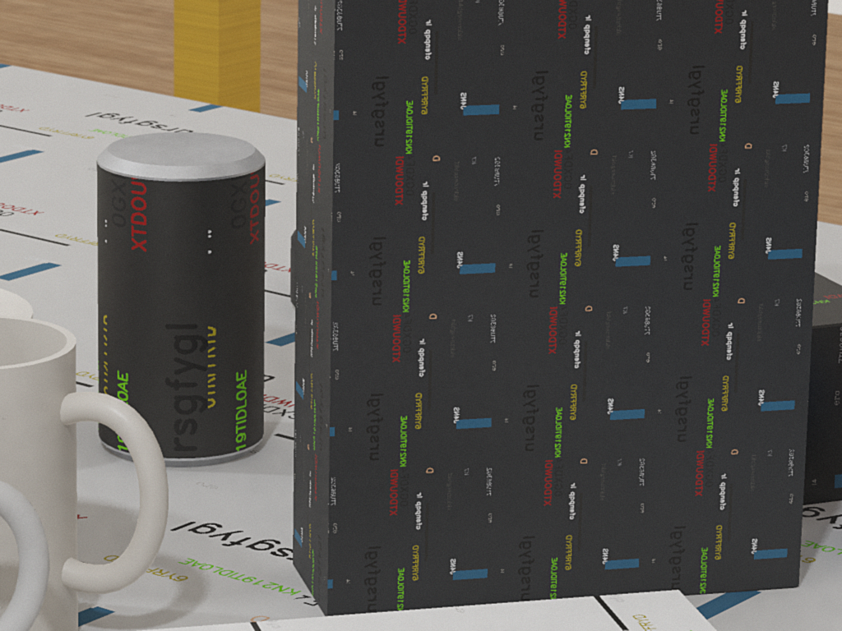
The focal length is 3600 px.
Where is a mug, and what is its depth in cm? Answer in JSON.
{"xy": [51, 467], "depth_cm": 120.5}
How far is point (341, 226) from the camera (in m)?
1.217
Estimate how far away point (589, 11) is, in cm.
121.7
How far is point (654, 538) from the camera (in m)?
1.277
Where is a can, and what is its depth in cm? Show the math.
Position in the image: (183, 292)
Edge pixels: (181, 132), (181, 467)
Apparent size = 467 − 132 = 335 px
Real size ≈ 13.3 cm
Depth = focal length × real size ÷ apparent size = 3600 × 13.3 ÷ 335 = 142.9 cm
